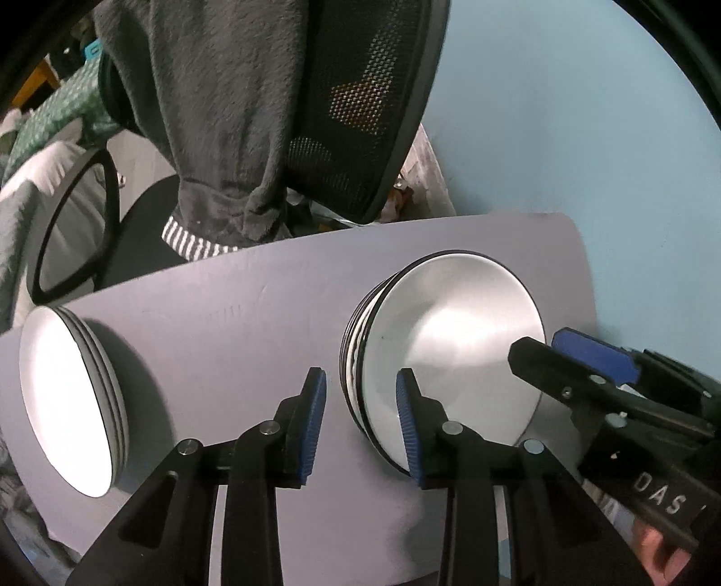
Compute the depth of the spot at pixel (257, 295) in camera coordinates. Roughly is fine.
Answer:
19 centimetres
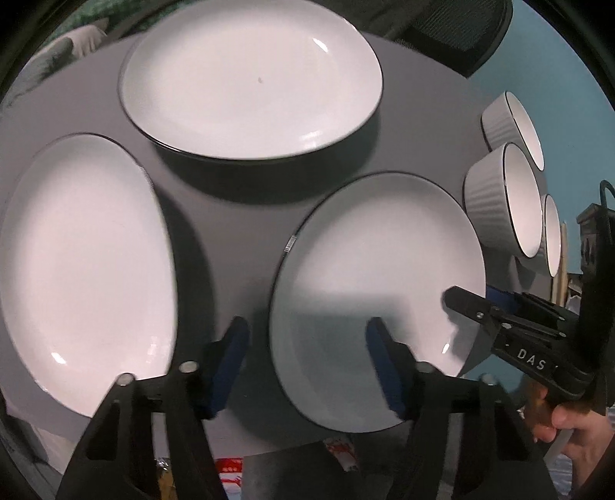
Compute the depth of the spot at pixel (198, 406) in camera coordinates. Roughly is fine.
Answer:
6 centimetres
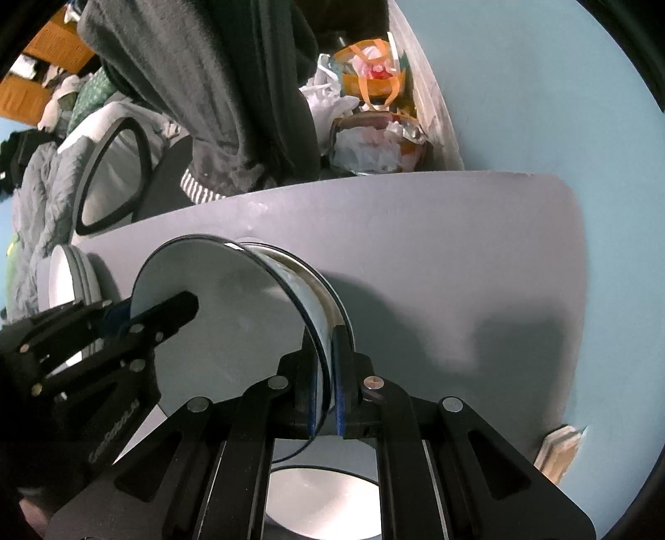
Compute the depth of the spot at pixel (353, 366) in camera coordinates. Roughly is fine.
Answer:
9 centimetres
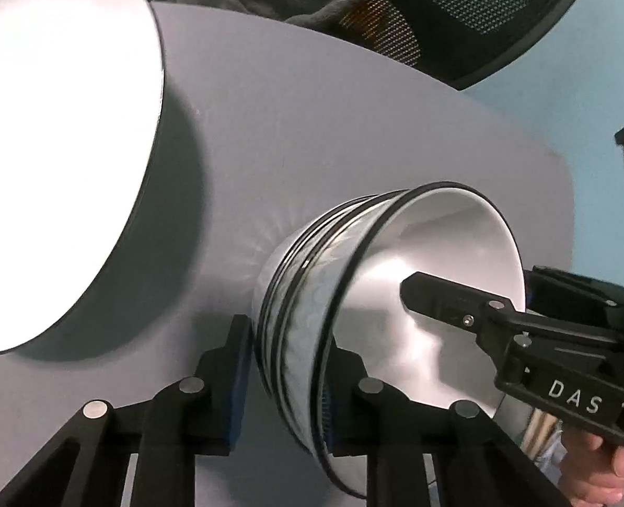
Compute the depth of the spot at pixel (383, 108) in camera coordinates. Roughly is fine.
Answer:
18 centimetres
